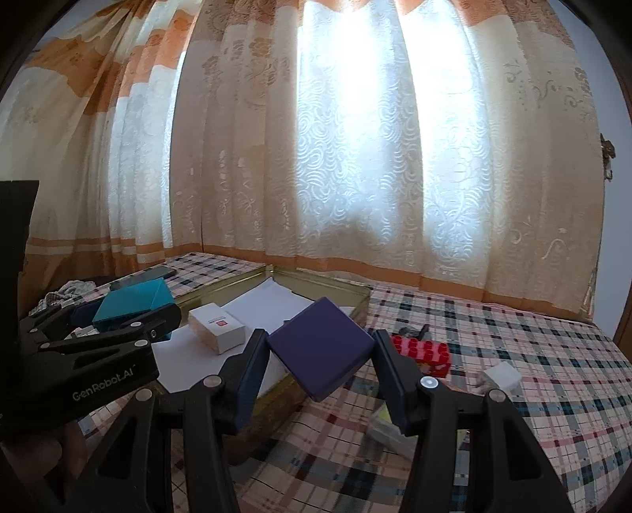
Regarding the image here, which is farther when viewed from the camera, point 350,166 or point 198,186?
point 198,186

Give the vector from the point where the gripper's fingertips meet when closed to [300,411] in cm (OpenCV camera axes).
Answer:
(-1.8, 8.8, 6.1)

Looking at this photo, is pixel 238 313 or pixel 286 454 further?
pixel 238 313

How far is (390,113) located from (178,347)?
0.511 meters

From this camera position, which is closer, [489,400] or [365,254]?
[489,400]

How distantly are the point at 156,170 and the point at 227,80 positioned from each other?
381 mm

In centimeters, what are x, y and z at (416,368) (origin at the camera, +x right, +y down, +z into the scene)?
(3.7, 3.6, 8.1)

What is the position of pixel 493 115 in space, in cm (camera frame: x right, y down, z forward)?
(34.1, -30.6, 30.3)

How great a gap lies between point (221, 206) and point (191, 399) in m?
0.608

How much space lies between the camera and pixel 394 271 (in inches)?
19.29

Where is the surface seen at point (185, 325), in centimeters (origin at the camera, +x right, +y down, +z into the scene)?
(-18.1, 7.4, 29.0)

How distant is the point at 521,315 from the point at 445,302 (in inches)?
7.11

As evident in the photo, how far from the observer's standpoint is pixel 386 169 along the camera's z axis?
42.4cm

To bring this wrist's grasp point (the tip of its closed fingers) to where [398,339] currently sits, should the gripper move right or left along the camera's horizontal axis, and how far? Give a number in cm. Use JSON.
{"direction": "right", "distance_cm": 7.6}

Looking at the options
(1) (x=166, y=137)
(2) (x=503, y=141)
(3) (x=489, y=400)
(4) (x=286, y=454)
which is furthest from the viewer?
(1) (x=166, y=137)

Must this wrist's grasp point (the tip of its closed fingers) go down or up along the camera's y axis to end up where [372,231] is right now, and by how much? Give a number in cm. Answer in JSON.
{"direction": "up", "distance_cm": 12.0}

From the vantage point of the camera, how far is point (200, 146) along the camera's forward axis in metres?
0.550

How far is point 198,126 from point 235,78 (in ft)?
0.568

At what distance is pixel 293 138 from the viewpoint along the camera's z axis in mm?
451

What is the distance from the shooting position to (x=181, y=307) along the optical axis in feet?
0.935

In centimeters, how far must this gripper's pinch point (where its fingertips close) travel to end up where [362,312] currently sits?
19.5

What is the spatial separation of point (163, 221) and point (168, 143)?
245 millimetres

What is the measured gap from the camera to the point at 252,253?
1.991 ft

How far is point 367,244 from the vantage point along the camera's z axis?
0.504 metres

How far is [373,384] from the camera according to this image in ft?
0.755

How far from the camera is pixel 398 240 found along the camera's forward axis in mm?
460

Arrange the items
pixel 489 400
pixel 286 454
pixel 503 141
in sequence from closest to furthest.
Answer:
pixel 489 400
pixel 286 454
pixel 503 141
